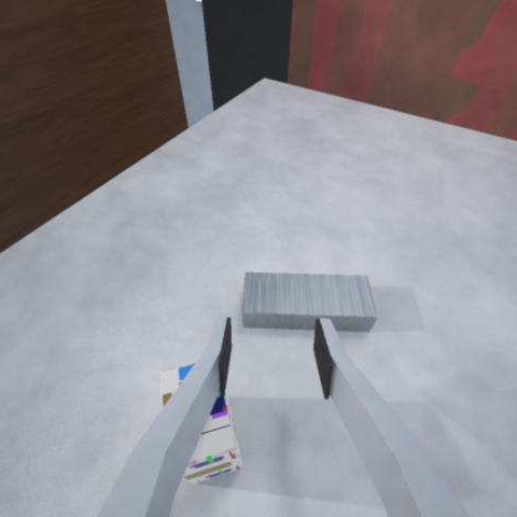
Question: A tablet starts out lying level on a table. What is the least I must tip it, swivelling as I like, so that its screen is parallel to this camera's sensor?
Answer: approx. 39 deg

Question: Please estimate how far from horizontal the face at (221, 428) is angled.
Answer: approx. 0 deg

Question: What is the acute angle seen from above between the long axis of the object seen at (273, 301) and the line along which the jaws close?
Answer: approx. 1 deg

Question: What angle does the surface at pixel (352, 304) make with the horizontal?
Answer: approx. 0 deg

